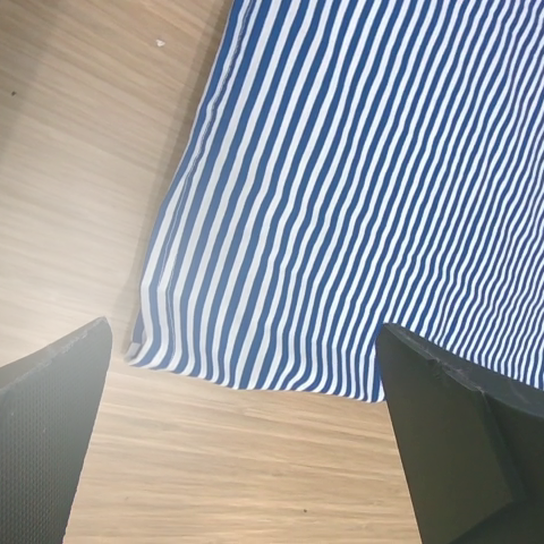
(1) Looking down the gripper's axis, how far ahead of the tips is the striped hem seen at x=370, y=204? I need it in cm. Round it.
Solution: 13 cm
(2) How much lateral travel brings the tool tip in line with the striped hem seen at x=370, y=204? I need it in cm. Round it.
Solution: 8 cm to the right
